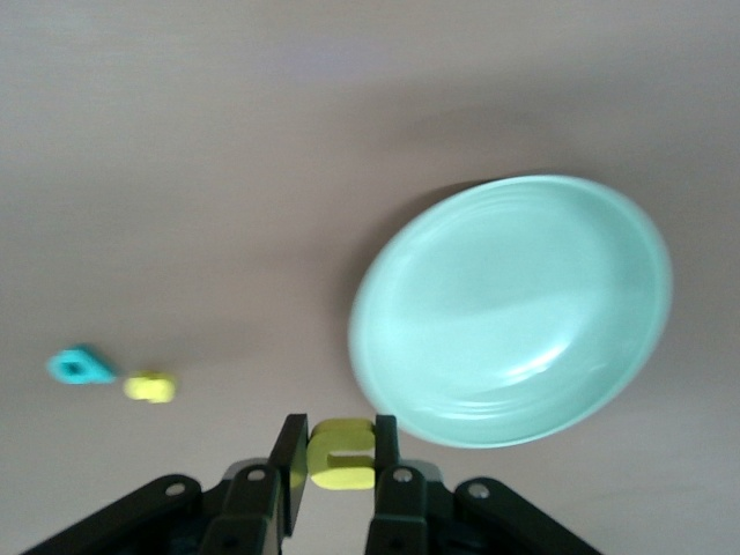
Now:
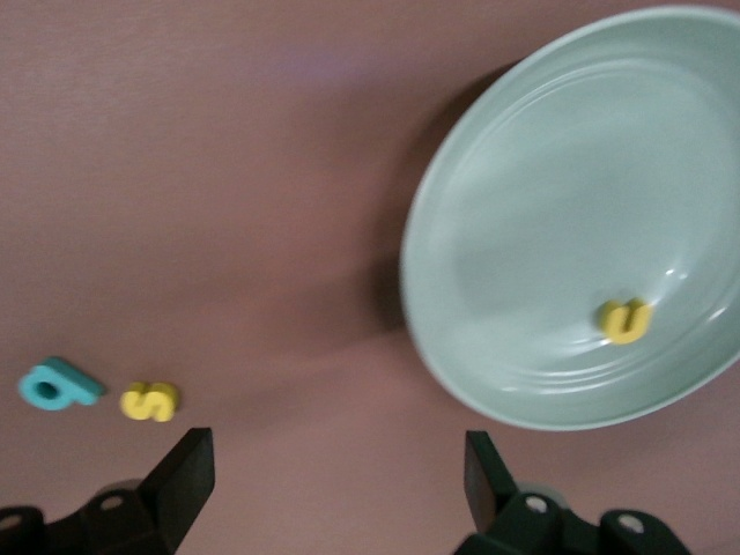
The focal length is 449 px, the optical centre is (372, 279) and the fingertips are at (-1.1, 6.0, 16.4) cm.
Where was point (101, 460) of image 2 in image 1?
[104, 427]
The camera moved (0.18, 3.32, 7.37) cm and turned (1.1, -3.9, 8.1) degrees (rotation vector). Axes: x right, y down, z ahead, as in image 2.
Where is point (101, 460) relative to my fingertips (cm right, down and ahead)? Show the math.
In image 1: (104, 427)
Lens distortion: small
With the camera's turn undone = (104, 427) rotated by (-1.1, 3.9, -8.1) degrees = (165, 464)
Disparity in x = 165 - 101 = 64 px
Pixels from centre = 165 - 372 = -207 px
Depth = (focal length * move right - pixels from centre * move ahead) / disparity = (449 * 0.18 - (-207) * 7.37) / 64 = (80.82 - (-1525.59)) / 64 = 1606.41 / 64 = 25.1 cm
Right of the camera ~ -15.3 cm
Down from the camera ~ 10.3 cm
From the fingertips = (right, down, depth) - fingertips = (-15.3, 10.3, 25.1) - (-1.1, 6.0, 16.4) = (-14.2, 4.3, 8.7) cm
Between the fingers? no
